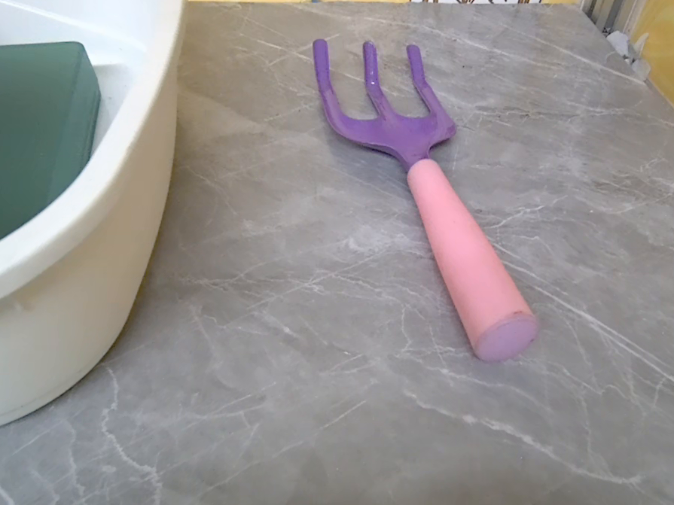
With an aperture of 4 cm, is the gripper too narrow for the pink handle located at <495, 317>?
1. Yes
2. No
2.
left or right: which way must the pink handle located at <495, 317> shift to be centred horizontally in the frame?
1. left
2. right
1.
